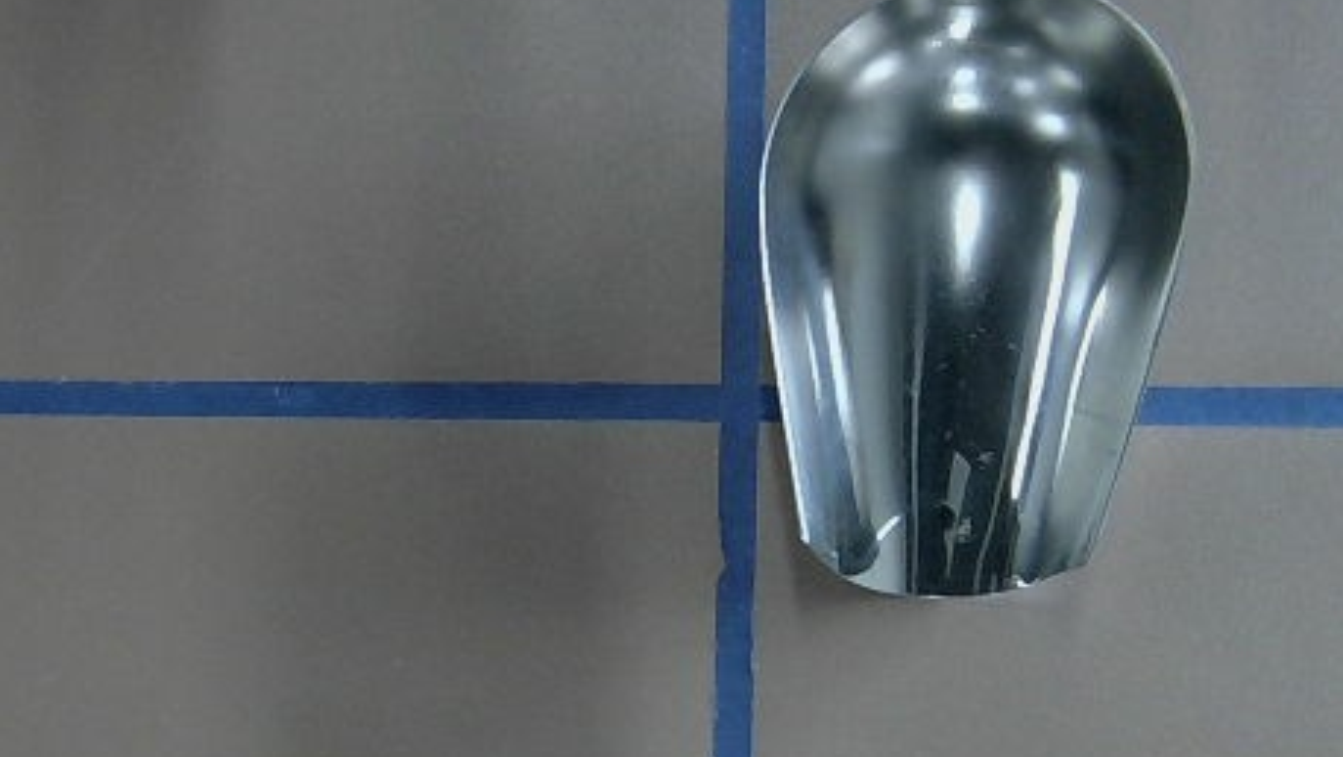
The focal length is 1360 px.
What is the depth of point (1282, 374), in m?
0.340
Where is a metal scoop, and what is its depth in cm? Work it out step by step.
Position in the image: (977, 327)
Opposite edges: (763, 181), (1189, 181)
Apparent span = 1189 - 763 = 426 px
Real span ≈ 9.5 cm
Depth = focal length × real span / apparent span = 1360 × 9.5 / 426 = 30.3 cm
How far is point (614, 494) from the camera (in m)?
0.361
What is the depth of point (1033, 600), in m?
0.345
